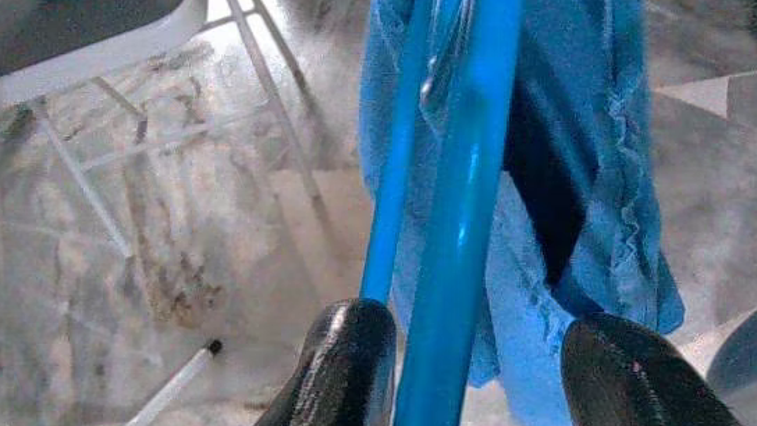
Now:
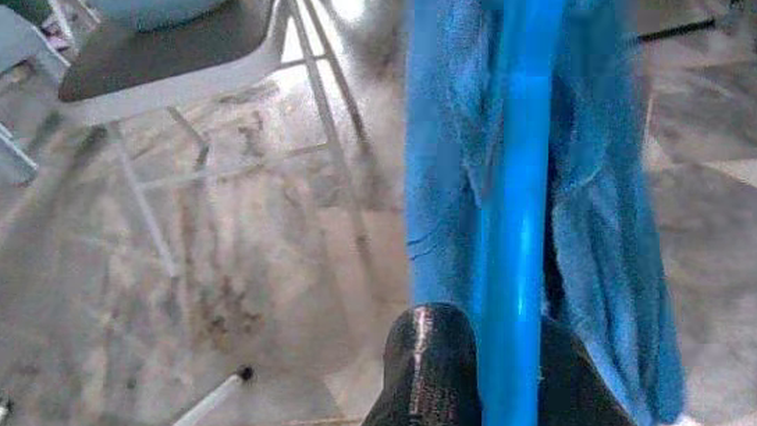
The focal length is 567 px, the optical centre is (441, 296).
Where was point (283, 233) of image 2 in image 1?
[235, 201]
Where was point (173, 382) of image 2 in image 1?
[142, 363]
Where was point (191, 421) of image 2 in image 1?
[164, 399]
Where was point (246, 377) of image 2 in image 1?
[216, 350]
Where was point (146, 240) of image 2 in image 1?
[94, 222]
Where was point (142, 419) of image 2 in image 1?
[115, 403]
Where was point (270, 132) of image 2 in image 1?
[210, 98]
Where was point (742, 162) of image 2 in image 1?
[690, 84]
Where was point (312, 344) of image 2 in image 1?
[278, 310]
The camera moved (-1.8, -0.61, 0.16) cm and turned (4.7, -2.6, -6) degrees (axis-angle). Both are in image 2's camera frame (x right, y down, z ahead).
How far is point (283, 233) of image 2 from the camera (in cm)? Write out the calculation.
Match in image 1: (235, 201)
Lens distortion: small
With the camera's turn undone = (235, 201) rotated by (-4.7, 2.6, 6) degrees = (274, 230)
Disparity in x = 274 - 283 = -9 px, too small to triangulate
Depth ≈ 116.7 cm
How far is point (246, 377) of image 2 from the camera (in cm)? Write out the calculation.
Match in image 1: (216, 350)
Lens distortion: small
With the camera's turn undone = (216, 350) rotated by (-4.7, 2.6, 6) degrees = (237, 374)
Disparity in x = 237 - 246 = -9 px, too small to triangulate
Depth ≈ 97.1 cm
